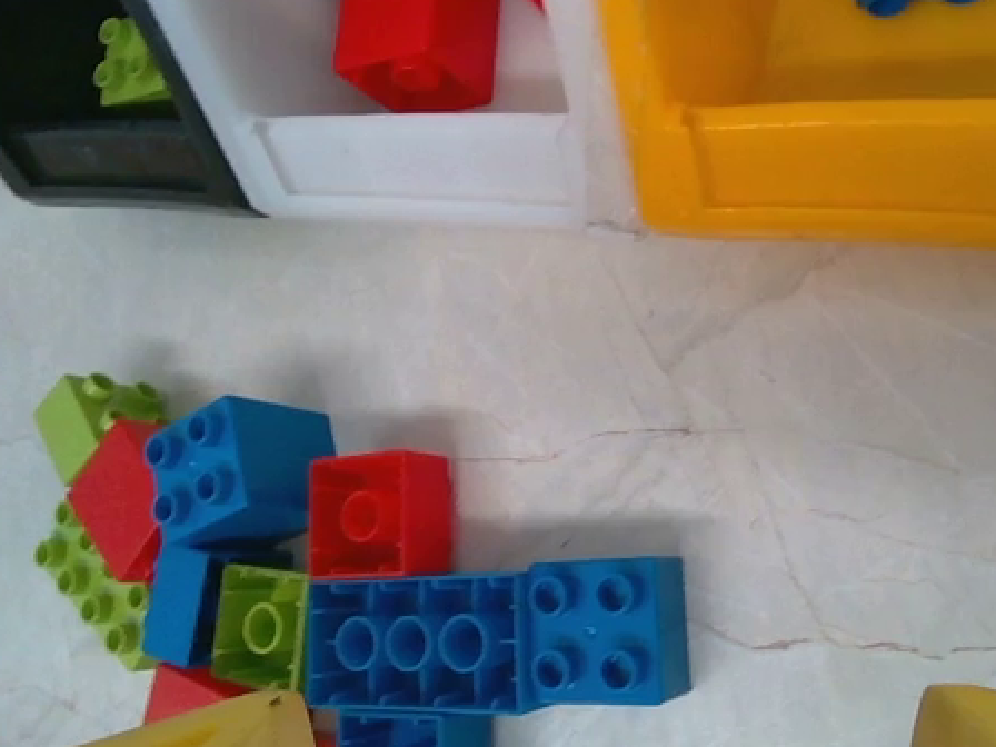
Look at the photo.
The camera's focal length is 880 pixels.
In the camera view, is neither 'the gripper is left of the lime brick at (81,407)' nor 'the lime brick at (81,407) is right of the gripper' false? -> no
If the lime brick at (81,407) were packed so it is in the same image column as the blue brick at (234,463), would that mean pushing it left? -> no
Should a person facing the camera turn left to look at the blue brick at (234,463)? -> no
